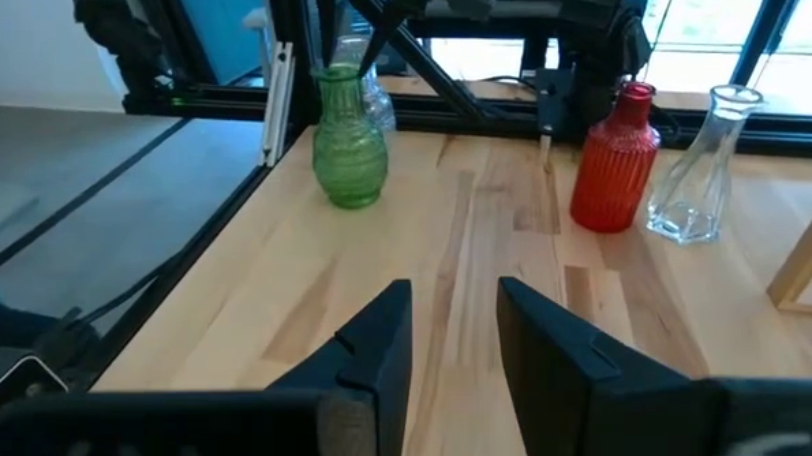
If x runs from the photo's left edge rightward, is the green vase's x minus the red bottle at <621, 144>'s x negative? yes
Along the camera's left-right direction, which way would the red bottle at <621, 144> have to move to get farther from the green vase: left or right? right
